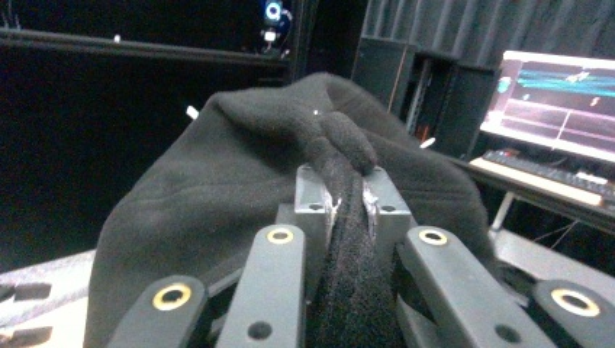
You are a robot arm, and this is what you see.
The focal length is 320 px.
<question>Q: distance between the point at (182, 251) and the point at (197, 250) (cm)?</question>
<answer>My estimate is 0.5 cm.</answer>
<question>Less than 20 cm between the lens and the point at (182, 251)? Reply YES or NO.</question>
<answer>YES.</answer>
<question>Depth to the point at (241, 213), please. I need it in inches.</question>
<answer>The camera is 4.6 in from the point at (241, 213).</answer>
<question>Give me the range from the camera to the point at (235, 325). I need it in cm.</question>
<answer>5.0 cm.</answer>
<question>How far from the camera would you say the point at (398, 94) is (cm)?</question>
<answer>The depth is 148.1 cm.</answer>
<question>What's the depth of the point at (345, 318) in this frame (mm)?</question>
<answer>About 73 mm.</answer>
